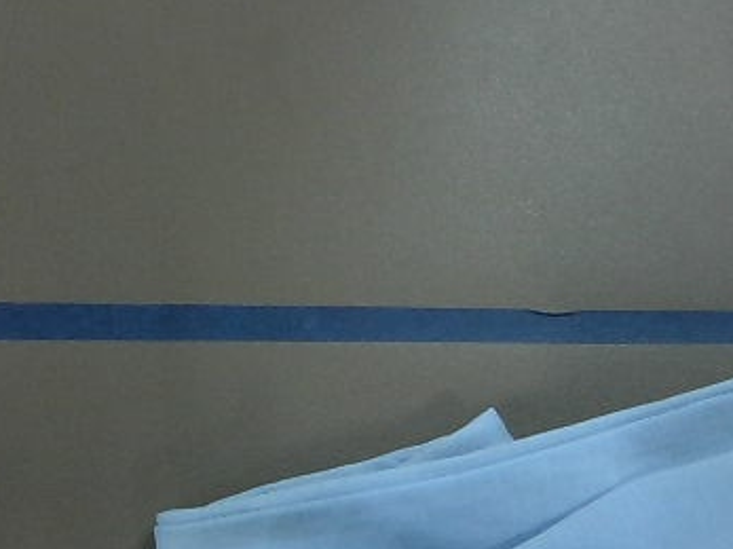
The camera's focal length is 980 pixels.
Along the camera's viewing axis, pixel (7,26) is 282 millimetres out.
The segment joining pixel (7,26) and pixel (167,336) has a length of 104 millimetres.
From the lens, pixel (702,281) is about 291 millimetres away.
